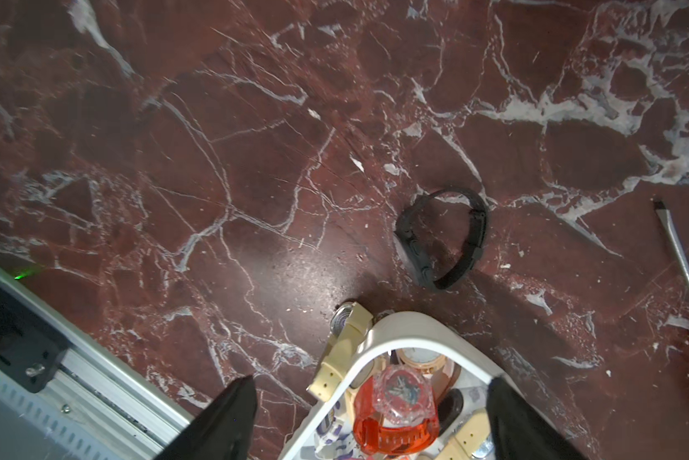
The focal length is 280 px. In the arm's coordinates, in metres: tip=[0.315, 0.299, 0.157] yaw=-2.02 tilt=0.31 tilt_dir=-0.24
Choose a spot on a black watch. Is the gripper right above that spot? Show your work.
Black watch: pixel (419, 259)
Where the gripper would land: (379, 266)
Offset right in the image: about 0.028 m
Offset up in the image: about 0.018 m
Image right, in the arm's axes = (cos(yaw), sin(yaw)) = (cos(-2.02), sin(-2.02)) = (-0.434, -0.901)
Image up, in the arm's axes = (-sin(yaw), cos(yaw)) = (0.901, -0.434)
Move = offset right * image right + offset up * image up = 0.028 * (-0.434, -0.901) + 0.018 * (0.901, -0.434) = (0.004, -0.033) m
New position = tip + move = (0.315, 0.299) + (0.004, -0.033) = (0.319, 0.266) m
Distance to move = sqrt(0.004^2 + (-0.033)^2) = 0.033 m
Lined up (within 0.02 m)? 0.033 >= 0.02, so no
